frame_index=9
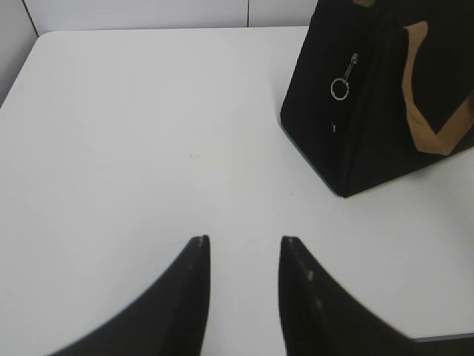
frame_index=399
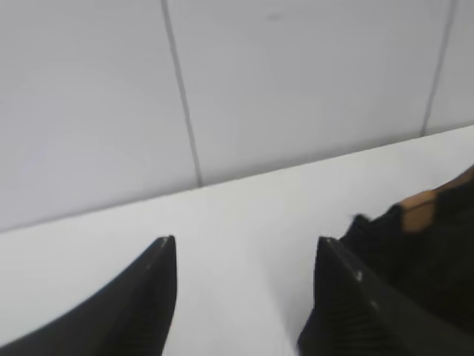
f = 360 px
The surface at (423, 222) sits 19.0 centimetres from the camera.
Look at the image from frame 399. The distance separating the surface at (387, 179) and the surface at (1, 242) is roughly 46.8 centimetres.
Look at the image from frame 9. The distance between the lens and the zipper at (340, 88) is 37.9 centimetres.
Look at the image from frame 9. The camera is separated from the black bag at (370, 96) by 35.0 centimetres.
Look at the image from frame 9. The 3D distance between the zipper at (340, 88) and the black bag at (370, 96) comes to 3.8 centimetres.
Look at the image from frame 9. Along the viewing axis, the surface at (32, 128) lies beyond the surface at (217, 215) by 6.7 centimetres.
